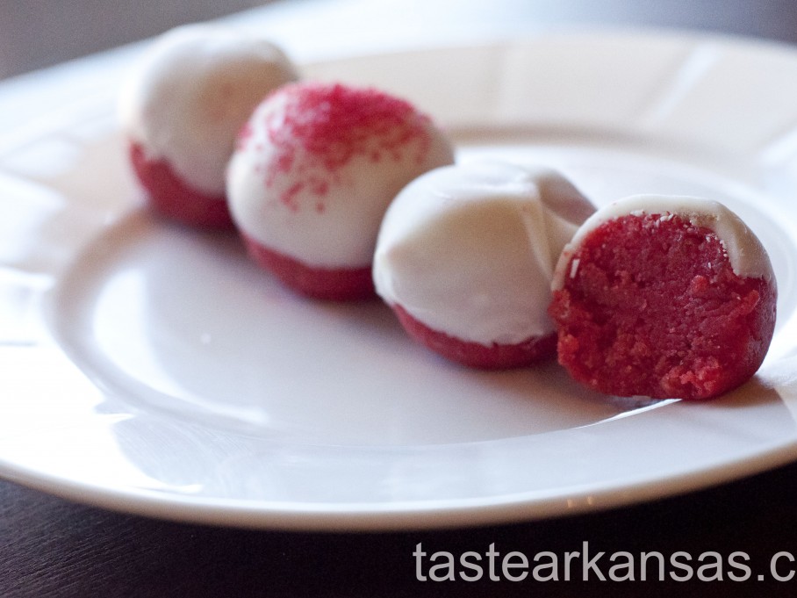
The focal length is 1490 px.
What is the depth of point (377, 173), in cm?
26.7
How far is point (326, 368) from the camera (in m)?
0.261
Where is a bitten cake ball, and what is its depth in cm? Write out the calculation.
Location: (664, 299)
Endpoints: (550, 307), (775, 293)
Apparent size = √((775 - 550)² + (307 - 293)²) = 225 px
Real size ≈ 3.5 cm
Distance from the camera = focal length × real size / apparent size = 1490 × 3.5 / 225 = 23.2 cm
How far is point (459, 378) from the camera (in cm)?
25.3
